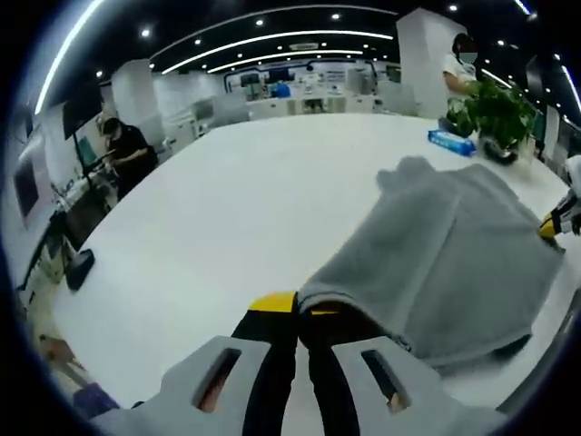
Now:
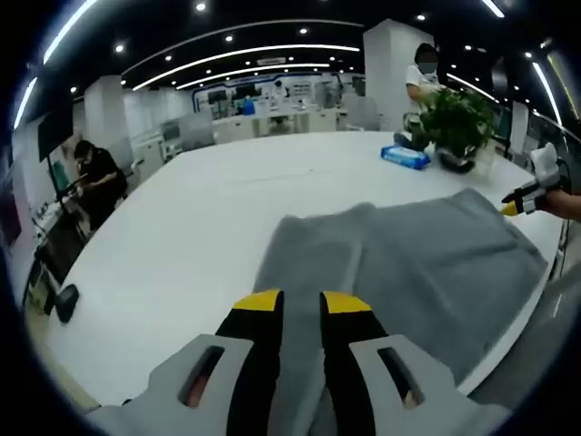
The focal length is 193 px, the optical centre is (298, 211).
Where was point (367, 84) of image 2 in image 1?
[402, 74]
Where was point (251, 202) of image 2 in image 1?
[297, 170]
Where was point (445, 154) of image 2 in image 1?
[489, 143]
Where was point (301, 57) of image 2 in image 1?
[334, 43]
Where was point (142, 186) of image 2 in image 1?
[170, 160]
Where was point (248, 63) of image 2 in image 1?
[280, 47]
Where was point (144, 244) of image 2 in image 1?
[173, 211]
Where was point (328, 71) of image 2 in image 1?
[361, 58]
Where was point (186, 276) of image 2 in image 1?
[221, 245]
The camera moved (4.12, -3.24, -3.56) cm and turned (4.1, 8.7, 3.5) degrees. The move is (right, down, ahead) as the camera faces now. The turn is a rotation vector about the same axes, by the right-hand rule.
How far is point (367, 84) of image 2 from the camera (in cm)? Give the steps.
In image 1: (402, 74)
Lens distortion: too large to triangulate
Depth ~ 330.8 cm
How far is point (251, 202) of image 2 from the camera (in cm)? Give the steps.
In image 1: (297, 170)
Lens distortion: small
Corrected for the turn = (297, 170) rotated by (-4.1, -8.7, -3.5) degrees = (266, 185)
Disparity in y = 185 - 202 = -17 px
Pixels from centre = 185 - 211 = -26 px
Depth = (focal length * move down - pixels from centre * move ahead) / disparity = (193 * (-3.24) - (-26) * (-3.56)) / (-17) = (-625.32 - 92.56) / (-17) = -717.88 / (-17) = 42.2 cm
